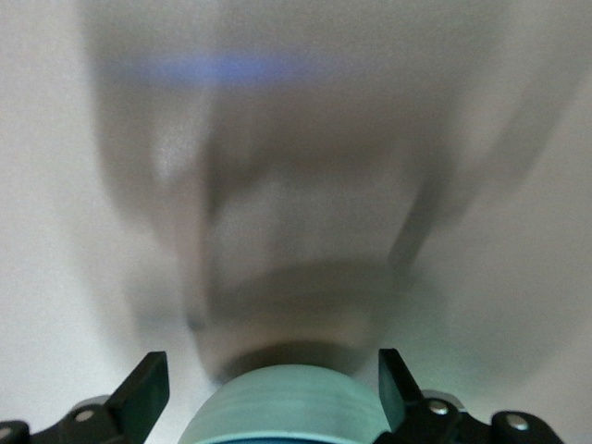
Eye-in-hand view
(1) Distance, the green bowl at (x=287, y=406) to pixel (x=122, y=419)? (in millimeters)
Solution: The distance is about 60mm.
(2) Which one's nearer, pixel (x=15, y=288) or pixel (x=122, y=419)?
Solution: That's pixel (x=122, y=419).
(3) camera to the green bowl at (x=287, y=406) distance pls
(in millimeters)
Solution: It's about 141mm away.
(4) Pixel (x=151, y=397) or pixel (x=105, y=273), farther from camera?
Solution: That's pixel (x=105, y=273).
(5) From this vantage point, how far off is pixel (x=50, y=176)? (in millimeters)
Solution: Around 127mm.
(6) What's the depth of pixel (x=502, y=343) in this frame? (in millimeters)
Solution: About 212mm.
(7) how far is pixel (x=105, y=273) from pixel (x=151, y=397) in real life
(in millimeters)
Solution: My estimate is 58mm.
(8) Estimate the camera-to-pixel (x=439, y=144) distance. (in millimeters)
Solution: It's 129mm away.
